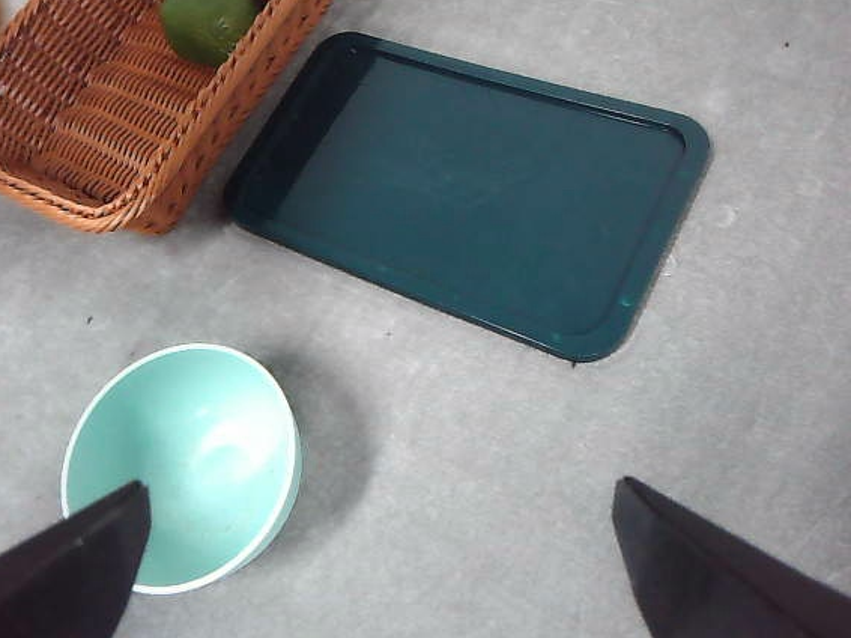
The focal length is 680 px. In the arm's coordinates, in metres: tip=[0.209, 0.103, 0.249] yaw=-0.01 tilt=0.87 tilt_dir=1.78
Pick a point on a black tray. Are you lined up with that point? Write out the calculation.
Black tray: pixel (468, 190)
Spot straight below the gripper: (503, 616)
Gap right in the image ≈ -0.001 m
Gap up in the image ≈ 0.238 m
Image right, in the arm's axes = (cos(yaw), sin(yaw)) = (cos(-0.01), sin(-0.01)) = (1.000, -0.010)
Image up, in the arm's axes = (-sin(yaw), cos(yaw)) = (0.010, 1.000)
Move = gap right × image right + gap up × image up = -0.001 × (1.000, -0.010) + 0.238 × (0.010, 1.000) = (0.001, 0.238) m
New position = tip + move = (0.209, 0.103) + (0.001, 0.238) = (0.210, 0.341) m
Length of the move = √(0.001² + 0.238²) = 0.238 m
Lined up (within 0.02 m)? 0.238 ≥ 0.02, so no
